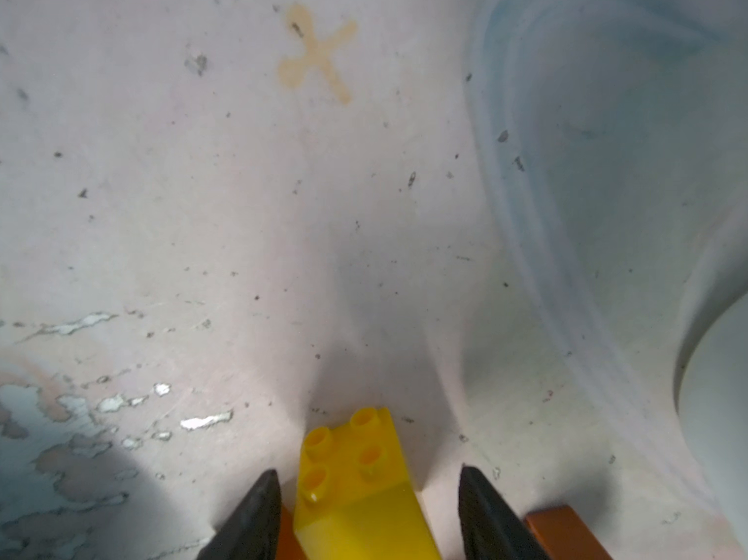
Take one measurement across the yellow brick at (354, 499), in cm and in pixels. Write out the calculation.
Physical size ~ 3.1 cm
Edge pixels: (293, 521), (409, 481)
Size in pixels = sqrt((409 - 293)**2 + (521 - 481)**2) = 123 px
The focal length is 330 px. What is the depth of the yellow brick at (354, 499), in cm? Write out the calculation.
Distance from the camera = focal length * physical size / size in pixels = 330 * 3.1 / 123 = 8.3 cm
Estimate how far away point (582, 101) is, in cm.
9.8
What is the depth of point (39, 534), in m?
0.109
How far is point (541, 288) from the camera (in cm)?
11.0
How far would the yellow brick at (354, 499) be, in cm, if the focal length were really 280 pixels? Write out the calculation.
Distance from the camera = focal length * physical size / size in pixels = 280 * 3.1 / 123 = 7.1 cm
